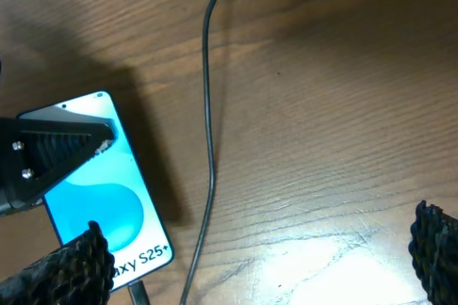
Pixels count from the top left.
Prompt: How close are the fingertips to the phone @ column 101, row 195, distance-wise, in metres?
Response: 0.194 metres

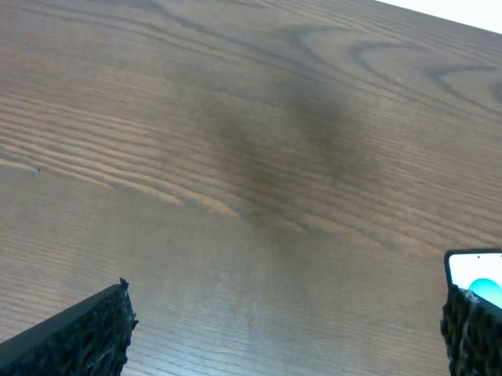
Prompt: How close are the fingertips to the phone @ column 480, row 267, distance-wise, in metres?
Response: 0.347 metres

